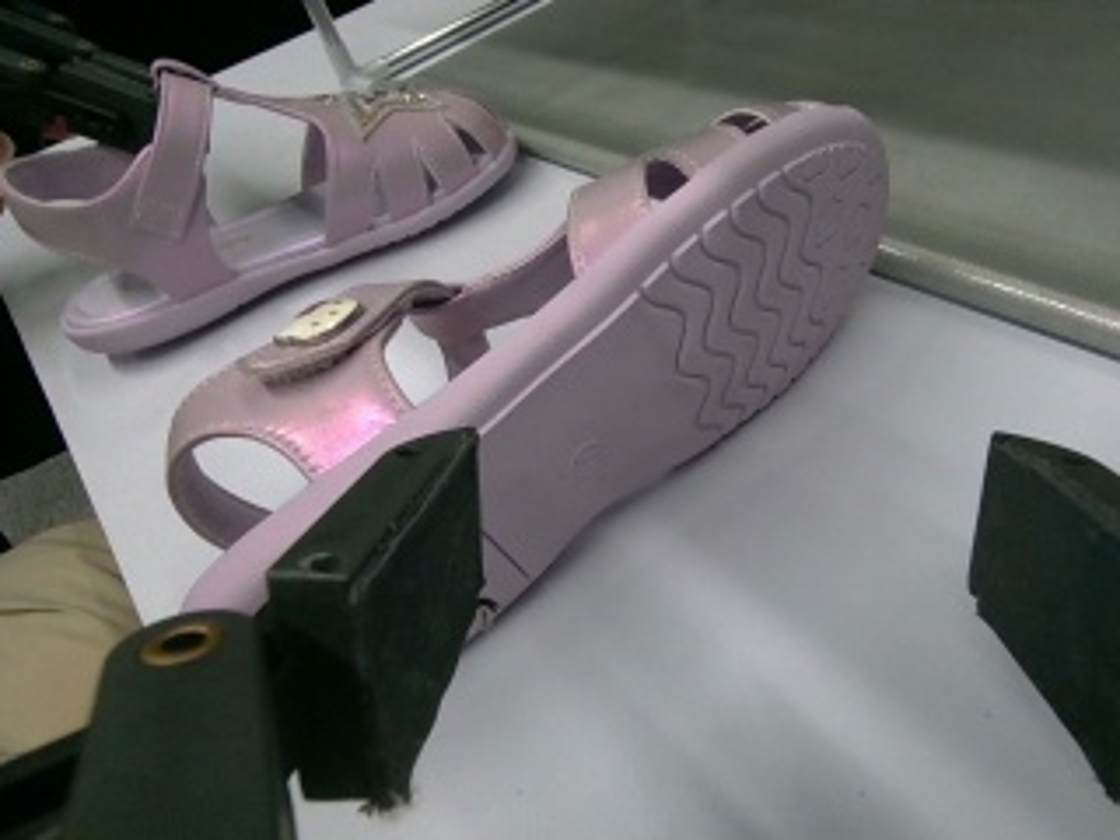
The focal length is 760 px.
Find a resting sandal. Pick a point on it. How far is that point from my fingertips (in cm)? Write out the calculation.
Where the fingertips would meet: at (713, 464), depth ~ 11.2 cm
Resting sandal: at (411, 148), depth ~ 28.6 cm
Ahead = object depth - fingertip depth = 28.6 - 11.2 = 17.4 cm
Right of the fingertips ~ -10.0 cm
Down from the fingertips ~ -10.9 cm
Distance = sqrt(ahead**2 + right**2 + down**2) = sqrt(17.4**2 + (-10.0)**2 + (-10.9)**2) = 22.8 cm
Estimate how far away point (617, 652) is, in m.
0.155
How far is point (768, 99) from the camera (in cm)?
30.7
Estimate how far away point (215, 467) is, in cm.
22.9
